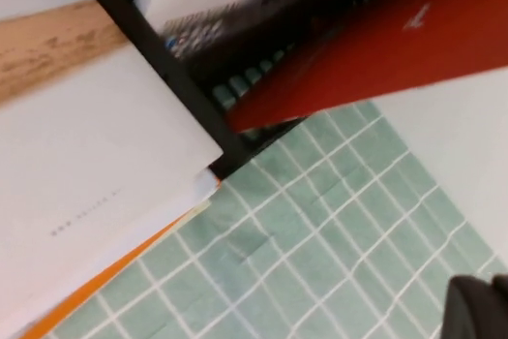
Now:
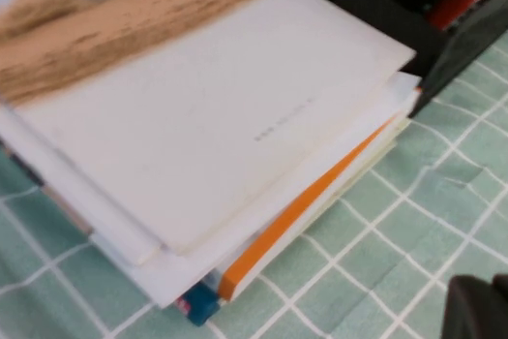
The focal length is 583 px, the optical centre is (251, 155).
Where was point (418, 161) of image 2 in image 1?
[216, 226]
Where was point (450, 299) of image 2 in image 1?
on the gripper
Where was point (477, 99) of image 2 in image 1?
[288, 165]
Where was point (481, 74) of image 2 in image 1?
[301, 138]
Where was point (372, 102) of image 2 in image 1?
[173, 198]
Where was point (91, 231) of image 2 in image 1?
out of view
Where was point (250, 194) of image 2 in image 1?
[29, 290]
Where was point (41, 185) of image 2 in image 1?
out of view
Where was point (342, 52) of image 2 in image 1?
[163, 144]
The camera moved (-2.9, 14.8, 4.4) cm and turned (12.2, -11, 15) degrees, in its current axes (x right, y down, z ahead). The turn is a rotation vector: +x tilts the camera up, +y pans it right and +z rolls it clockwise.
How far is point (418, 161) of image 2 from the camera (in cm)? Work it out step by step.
Same point in image 1: (216, 226)
Lens distortion: small
Corrected for the turn = (216, 226) rotated by (-12.2, 11, -15) degrees = (367, 350)
Parallax in y = 350 - 161 = 189 px
Pixels from centre = 350 - 155 = 195 px
Depth = (focal length * move down - pixels from centre * move ahead) / parallax = (583 * 14.8 - 195 * 4.4) / 189 = (8628.4 - 858) / 189 = 7770.4 / 189 = 41.1 cm
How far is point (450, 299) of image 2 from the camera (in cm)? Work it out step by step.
Same point in image 1: it moves with the camera, so can't triangulate
Depth: about 11.1 cm
